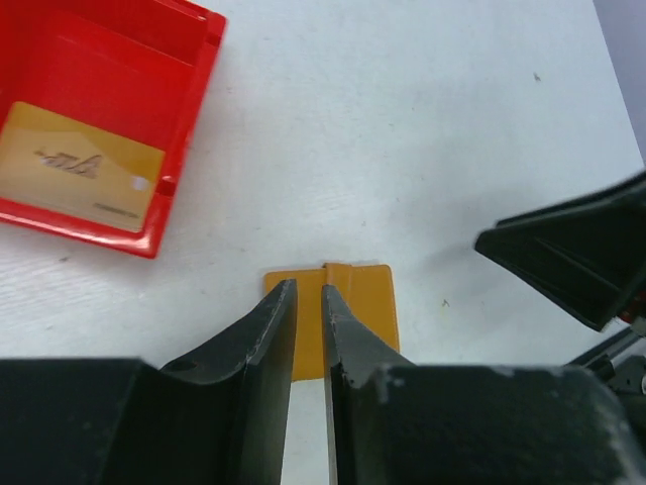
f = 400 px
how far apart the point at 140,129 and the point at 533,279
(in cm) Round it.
26 centimetres
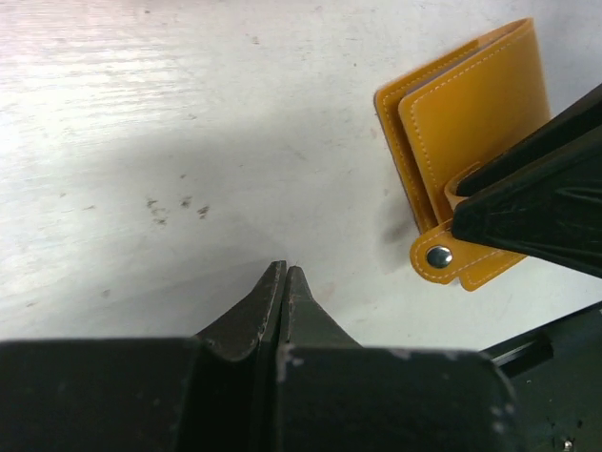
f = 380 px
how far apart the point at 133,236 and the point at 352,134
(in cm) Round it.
10 centimetres
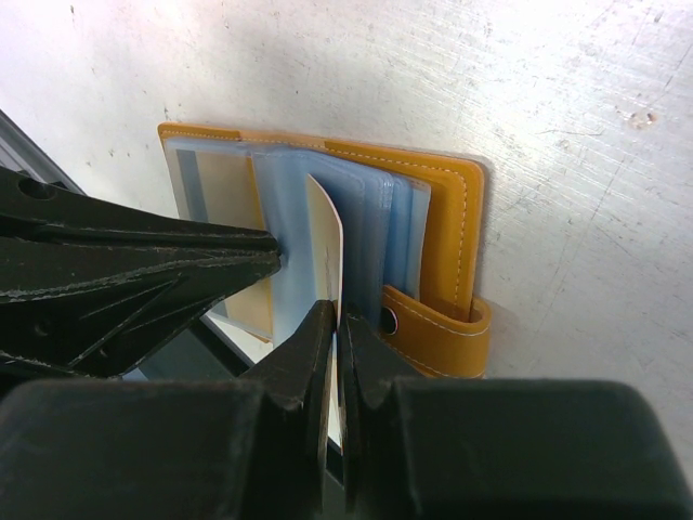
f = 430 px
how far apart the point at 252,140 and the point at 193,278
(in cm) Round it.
6 centimetres
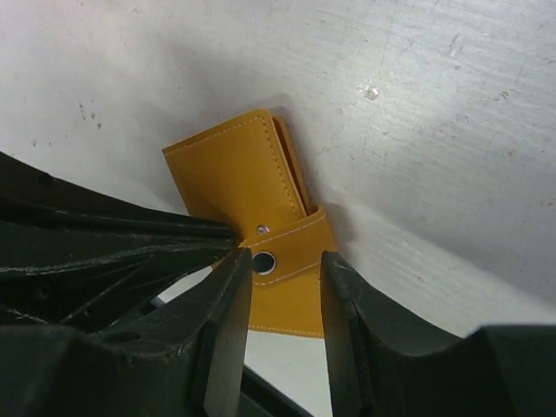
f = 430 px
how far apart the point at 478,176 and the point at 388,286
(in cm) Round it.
6 centimetres
